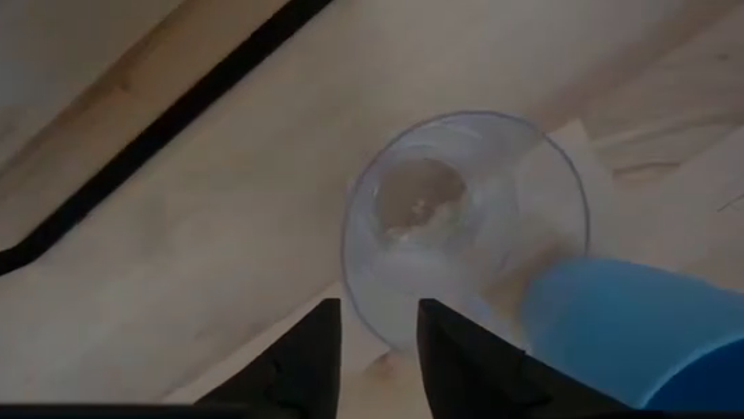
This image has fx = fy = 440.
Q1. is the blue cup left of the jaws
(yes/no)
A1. No.

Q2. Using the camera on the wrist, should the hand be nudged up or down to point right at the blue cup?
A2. Down.

